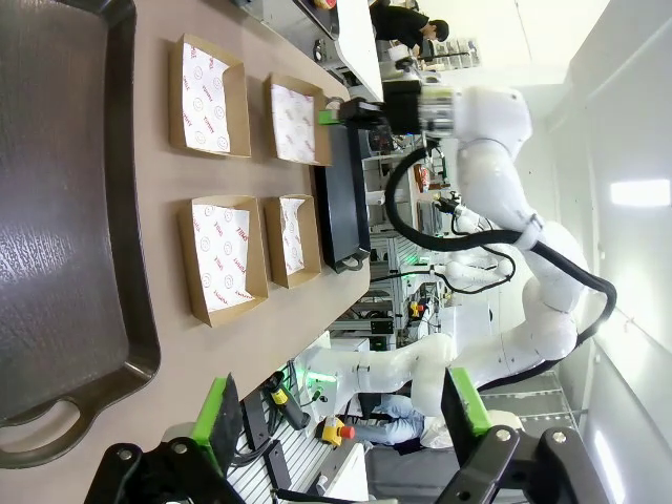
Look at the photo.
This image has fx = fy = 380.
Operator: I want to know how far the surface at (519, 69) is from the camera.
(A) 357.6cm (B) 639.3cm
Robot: A
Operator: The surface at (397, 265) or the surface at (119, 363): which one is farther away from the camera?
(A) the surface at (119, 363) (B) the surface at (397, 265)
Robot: B
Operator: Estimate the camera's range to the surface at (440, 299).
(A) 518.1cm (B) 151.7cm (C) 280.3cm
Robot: C
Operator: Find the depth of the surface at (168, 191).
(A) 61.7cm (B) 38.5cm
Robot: B
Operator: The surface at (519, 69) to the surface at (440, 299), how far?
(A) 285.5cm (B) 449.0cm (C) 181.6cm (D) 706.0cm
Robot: A
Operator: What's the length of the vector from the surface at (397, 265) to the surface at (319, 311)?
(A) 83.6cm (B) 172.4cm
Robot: B
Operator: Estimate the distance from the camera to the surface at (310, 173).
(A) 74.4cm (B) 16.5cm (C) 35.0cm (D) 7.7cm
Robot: A
